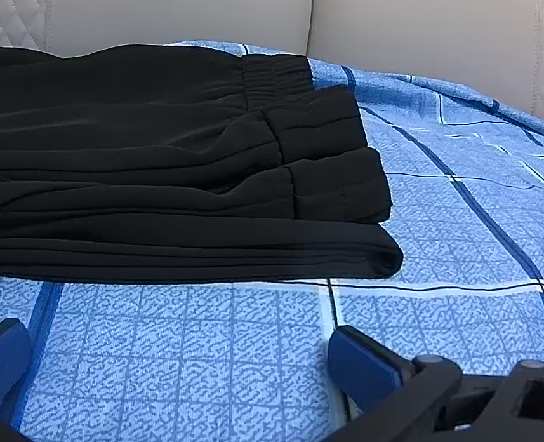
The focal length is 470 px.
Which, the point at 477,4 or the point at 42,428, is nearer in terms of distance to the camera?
the point at 42,428

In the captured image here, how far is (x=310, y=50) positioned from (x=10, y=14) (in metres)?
0.354

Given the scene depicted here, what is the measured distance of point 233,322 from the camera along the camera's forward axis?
0.540 ft

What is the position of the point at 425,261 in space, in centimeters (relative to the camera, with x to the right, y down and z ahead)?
(7.1, 1.9, 21.1)

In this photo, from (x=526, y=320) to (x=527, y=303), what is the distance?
0.041 feet

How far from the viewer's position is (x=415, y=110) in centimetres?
49.7

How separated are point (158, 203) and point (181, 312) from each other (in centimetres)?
4.0

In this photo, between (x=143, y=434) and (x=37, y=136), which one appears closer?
(x=143, y=434)

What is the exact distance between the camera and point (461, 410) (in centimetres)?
8.6

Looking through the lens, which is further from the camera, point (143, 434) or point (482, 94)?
point (482, 94)

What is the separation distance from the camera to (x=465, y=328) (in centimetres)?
17.6

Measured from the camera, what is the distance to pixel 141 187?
0.168m

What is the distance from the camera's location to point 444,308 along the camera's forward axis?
0.186 m

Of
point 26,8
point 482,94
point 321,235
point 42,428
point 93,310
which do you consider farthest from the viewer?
point 482,94

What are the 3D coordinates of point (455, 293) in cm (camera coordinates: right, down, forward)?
(8.0, 3.1, 19.3)

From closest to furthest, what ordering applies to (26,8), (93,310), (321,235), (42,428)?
1. (42,428)
2. (93,310)
3. (321,235)
4. (26,8)

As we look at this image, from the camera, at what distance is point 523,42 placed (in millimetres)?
508

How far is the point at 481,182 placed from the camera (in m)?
0.295

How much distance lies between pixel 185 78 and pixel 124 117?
72mm

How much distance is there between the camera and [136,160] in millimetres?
178

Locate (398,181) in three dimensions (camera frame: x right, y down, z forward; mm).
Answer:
(77, -23, 277)

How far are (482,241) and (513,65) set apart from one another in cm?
39.5

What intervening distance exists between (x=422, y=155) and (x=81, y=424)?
0.278 meters
